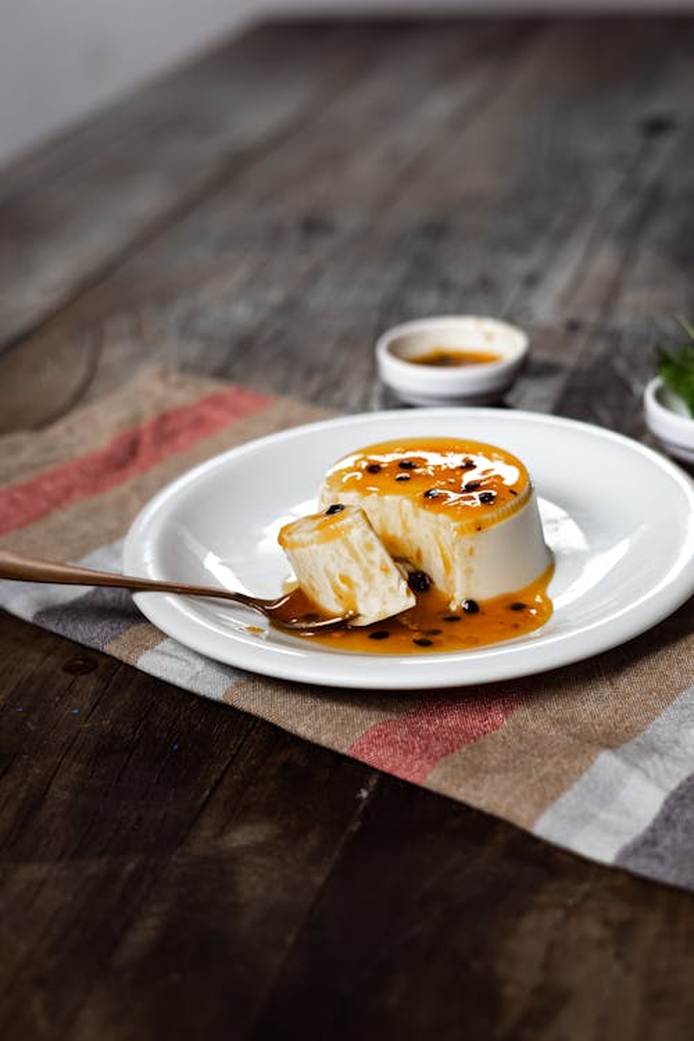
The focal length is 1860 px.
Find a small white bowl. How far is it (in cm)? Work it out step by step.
Location: (451, 376)
Endpoints: (378, 364), (526, 354)
Span in the image = sqrt((526 - 378)^2 + (364 - 354)^2) = 148 px
Actual span: about 6.9 cm
Distance = focal length * actual span / span in the image = 1860 * 6.9 / 148 = 86.7 cm
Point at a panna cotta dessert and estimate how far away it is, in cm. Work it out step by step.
Location: (421, 548)
Endpoints: (290, 562), (543, 537)
Span in the image = sqrt((543 - 290)^2 + (562 - 537)^2) = 254 px
Actual span: about 9.3 cm
Distance = focal length * actual span / span in the image = 1860 * 9.3 / 254 = 68.1 cm
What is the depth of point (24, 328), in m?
1.019
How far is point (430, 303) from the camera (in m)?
1.035
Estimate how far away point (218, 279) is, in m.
1.090
